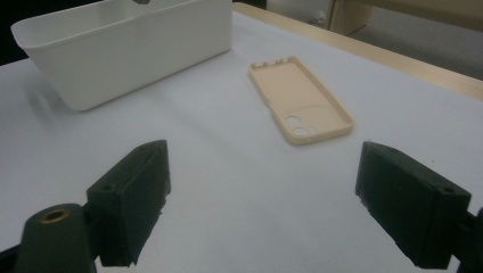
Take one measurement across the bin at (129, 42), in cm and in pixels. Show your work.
Real size: about 26.0 cm
Edge pixels: (40, 68), (232, 23)
Size in pixels = sqrt((232 - 40)^2 + (68 - 23)^2) = 197 px
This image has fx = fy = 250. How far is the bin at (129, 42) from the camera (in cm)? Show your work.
Distance = focal length * real size / size in pixels = 250 * 26.0 / 197 = 33.0 cm
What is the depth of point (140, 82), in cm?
34.5
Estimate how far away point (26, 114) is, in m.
0.324
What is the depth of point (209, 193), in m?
0.234
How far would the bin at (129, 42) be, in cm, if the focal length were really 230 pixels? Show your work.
Distance = focal length * real size / size in pixels = 230 * 26.0 / 197 = 30.4 cm
